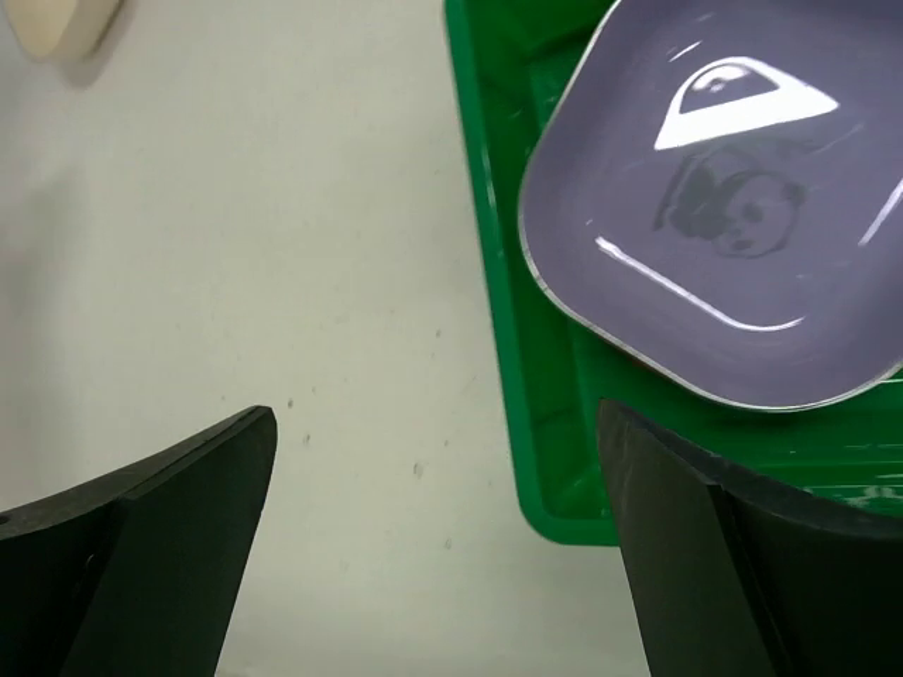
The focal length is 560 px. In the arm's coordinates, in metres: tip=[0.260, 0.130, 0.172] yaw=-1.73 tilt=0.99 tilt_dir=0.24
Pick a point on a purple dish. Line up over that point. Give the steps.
Purple dish: pixel (713, 189)
Where the gripper would land: (594, 380)
Offset right in the image ~ 0.058 m
Offset up in the image ~ 0.077 m
Image right, in the arm's axes = (cos(yaw), sin(yaw)) = (cos(-1.73), sin(-1.73)) = (-0.159, -0.987)
Image up, in the arm's axes = (-sin(yaw), cos(yaw)) = (0.987, -0.159)
Move = offset right * image right + offset up * image up = 0.058 * (-0.159, -0.987) + 0.077 * (0.987, -0.159) = (0.067, -0.069) m
Goal = tip + move = (0.260, 0.130) + (0.067, -0.069) = (0.327, 0.061) m
Distance to move = sqrt(0.067**2 + (-0.069)**2) = 0.096 m
Lined up to begin with (within 0.02 m)? 0.096 >= 0.02, so no
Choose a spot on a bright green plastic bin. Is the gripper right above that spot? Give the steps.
Bright green plastic bin: pixel (515, 48)
Where the gripper would land: (594, 380)
Offset right in the image ~ -0.029 m
Offset up in the image ~ 0.160 m
Image right, in the arm's axes = (cos(yaw), sin(yaw)) = (cos(-1.73), sin(-1.73)) = (-0.159, -0.987)
Image up, in the arm's axes = (-sin(yaw), cos(yaw)) = (0.987, -0.159)
Move = offset right * image right + offset up * image up = -0.029 * (-0.159, -0.987) + 0.160 * (0.987, -0.159) = (0.163, 0.003) m
Goal = tip + move = (0.260, 0.130) + (0.163, 0.003) = (0.423, 0.133) m
Distance to move = sqrt(0.163**2 + 0.003**2) = 0.163 m
Lined up (within 0.02 m)? 0.163 >= 0.02, so no
